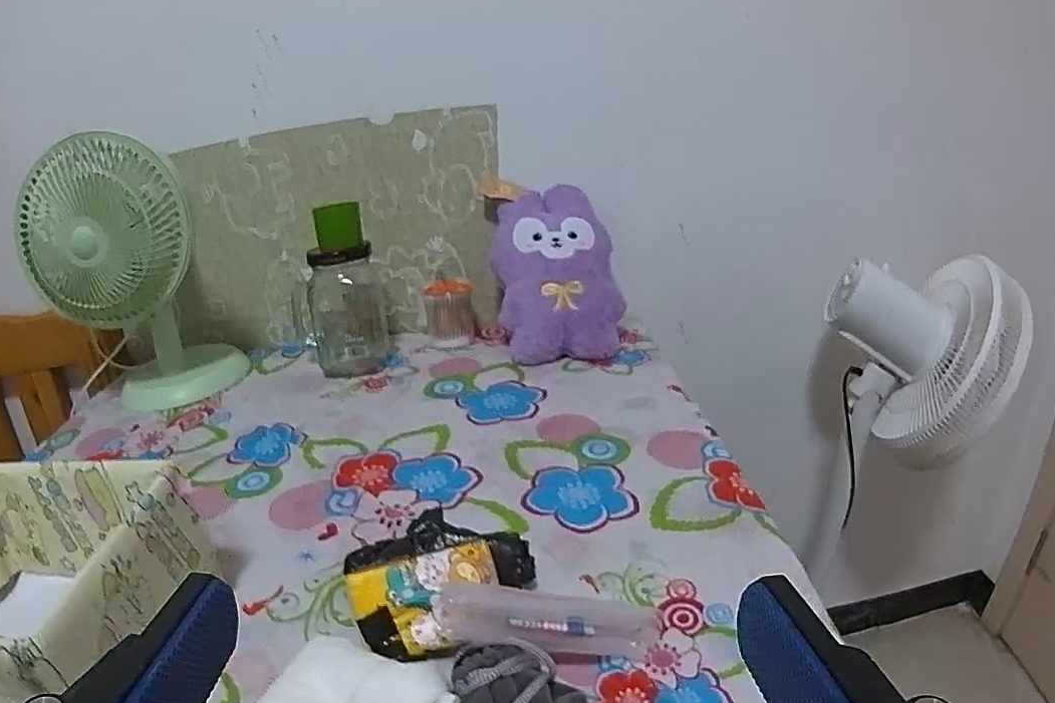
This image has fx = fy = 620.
**With x counting up from the image's left edge, would assigning the purple plush rabbit's x to the white floor fan by mistake give an x that is too large or too small?
a. too large
b. too small**
b

**If I want a cropped picture showing the purple plush rabbit without the white floor fan, should I cut from the right or left side?
a. right
b. left**
a

